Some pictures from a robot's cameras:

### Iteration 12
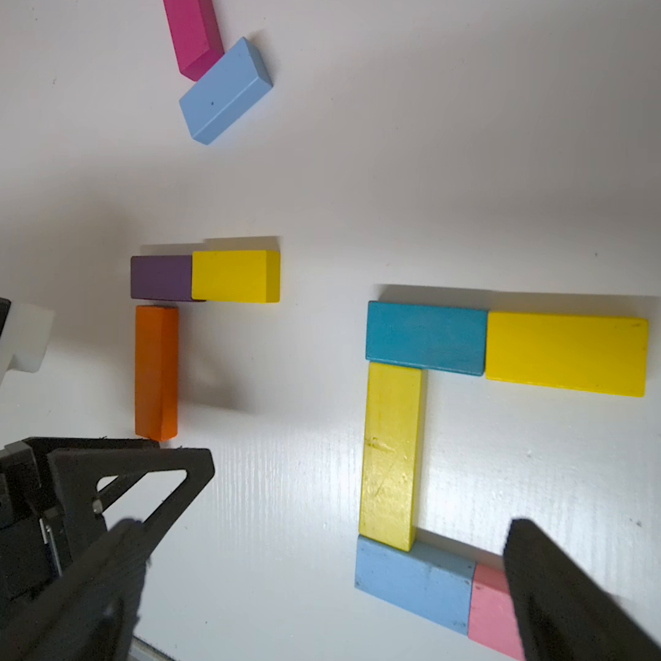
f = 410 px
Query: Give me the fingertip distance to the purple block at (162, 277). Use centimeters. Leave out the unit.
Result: 22.9

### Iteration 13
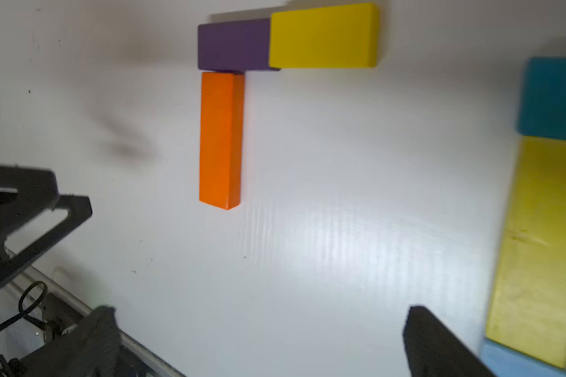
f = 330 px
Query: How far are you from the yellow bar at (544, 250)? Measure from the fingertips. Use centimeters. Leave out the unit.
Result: 13.1

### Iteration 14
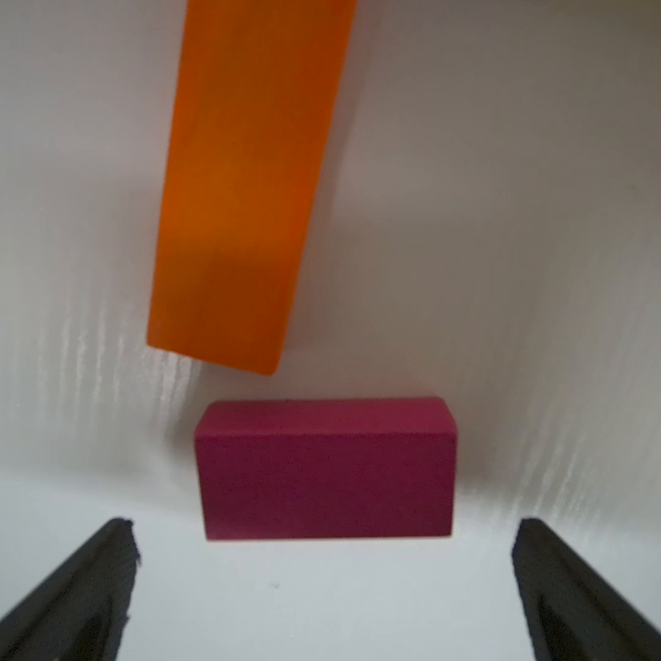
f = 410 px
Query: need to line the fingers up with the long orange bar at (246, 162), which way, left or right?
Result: left

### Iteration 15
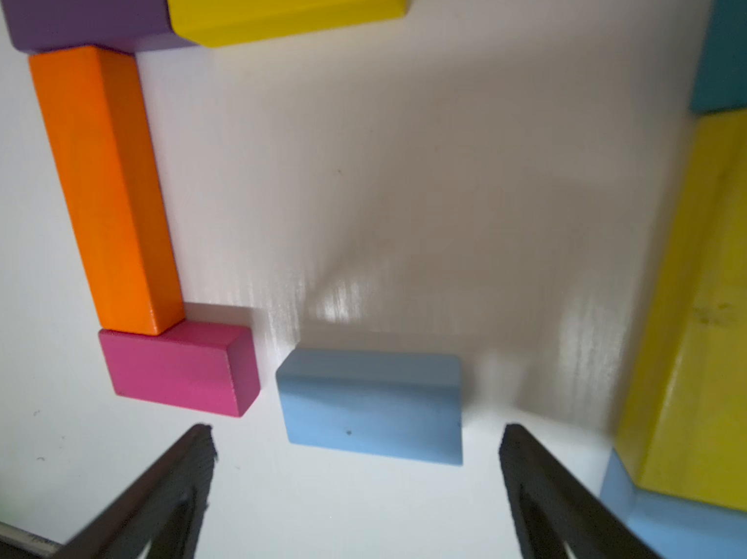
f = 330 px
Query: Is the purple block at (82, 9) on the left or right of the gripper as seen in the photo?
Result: left
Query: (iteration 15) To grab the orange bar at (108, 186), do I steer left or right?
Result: left
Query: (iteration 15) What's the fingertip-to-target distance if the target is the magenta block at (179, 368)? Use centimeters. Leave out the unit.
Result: 7.3
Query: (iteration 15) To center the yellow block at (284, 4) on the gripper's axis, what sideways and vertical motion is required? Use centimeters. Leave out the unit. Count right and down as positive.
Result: (-1.7, -10.5)
